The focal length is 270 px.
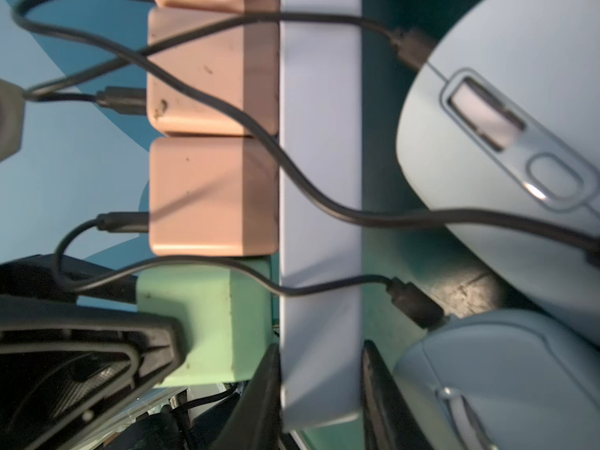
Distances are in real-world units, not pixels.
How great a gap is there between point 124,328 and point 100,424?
0.120ft

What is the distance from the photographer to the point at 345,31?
3.14 inches

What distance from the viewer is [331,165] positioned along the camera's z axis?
0.269ft

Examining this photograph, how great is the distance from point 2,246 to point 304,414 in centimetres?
50.6

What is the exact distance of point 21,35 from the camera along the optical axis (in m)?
0.327

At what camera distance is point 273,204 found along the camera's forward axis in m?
0.089

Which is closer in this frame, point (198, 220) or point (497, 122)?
point (497, 122)

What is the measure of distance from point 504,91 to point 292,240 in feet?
0.216

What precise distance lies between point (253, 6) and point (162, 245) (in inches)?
3.05

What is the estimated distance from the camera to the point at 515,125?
0.059 m

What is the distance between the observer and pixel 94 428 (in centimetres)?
9.5

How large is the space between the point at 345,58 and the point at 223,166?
5.0 centimetres

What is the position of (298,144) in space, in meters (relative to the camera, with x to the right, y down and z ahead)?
(0.000, -0.023, 0.082)

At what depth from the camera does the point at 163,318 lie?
92mm

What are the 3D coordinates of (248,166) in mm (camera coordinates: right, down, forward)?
(-16, -18, 88)

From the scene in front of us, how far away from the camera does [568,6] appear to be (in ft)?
0.166

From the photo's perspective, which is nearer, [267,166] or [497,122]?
[497,122]

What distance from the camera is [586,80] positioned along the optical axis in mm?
51

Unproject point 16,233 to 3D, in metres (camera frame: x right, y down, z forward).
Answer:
(-0.387, 0.010, 0.388)
